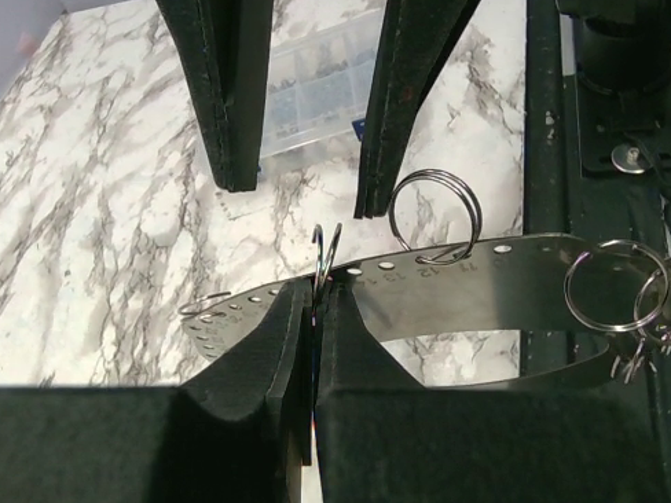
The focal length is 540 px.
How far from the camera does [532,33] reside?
0.488 meters

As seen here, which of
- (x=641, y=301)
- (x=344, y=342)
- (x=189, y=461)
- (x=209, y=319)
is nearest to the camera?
(x=189, y=461)

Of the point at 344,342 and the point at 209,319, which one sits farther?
the point at 209,319

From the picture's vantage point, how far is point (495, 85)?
1.539ft

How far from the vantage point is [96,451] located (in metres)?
0.032

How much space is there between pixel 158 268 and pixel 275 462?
445 mm

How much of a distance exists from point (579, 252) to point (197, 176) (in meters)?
0.459

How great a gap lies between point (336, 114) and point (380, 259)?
13.71 inches

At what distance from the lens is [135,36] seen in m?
0.727

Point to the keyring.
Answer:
(473, 219)

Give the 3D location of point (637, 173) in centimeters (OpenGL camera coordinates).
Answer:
(21.6, 5.6, -37.8)

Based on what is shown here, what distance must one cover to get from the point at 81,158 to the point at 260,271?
0.309 meters

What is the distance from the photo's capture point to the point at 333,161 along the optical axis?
1.593ft

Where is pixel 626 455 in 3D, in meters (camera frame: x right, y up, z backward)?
(0.017, -0.012, -0.031)

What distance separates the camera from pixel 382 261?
0.138 m

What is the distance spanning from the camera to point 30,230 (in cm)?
57.7

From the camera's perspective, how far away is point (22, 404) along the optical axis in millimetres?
34

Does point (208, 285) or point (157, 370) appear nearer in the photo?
point (157, 370)

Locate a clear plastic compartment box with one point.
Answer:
[314, 84]
